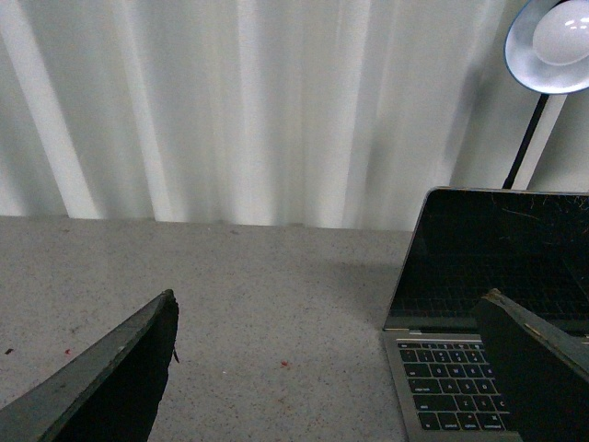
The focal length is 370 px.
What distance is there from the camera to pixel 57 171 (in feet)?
1.943

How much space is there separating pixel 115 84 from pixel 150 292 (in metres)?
0.312

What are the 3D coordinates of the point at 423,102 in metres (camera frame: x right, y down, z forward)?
(0.199, -0.190, 0.560)

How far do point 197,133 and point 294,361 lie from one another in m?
0.382

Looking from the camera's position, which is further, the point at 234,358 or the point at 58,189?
the point at 58,189

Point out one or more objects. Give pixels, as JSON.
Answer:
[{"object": "laptop", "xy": [451, 267]}]

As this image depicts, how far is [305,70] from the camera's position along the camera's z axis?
1.755 ft

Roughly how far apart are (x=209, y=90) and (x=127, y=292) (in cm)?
31.4

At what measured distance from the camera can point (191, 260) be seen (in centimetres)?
55.8

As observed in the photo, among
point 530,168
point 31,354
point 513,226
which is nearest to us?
point 513,226

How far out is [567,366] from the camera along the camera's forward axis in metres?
0.071

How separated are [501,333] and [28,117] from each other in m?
0.695

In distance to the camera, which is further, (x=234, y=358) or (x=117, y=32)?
(x=117, y=32)

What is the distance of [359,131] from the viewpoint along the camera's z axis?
1.823 feet

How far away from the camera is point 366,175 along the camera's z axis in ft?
2.020

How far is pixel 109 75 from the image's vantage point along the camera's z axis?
53.5 cm

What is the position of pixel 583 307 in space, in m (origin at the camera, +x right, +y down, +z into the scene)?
(0.328, 0.091, 0.412)

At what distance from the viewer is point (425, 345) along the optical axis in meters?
0.434
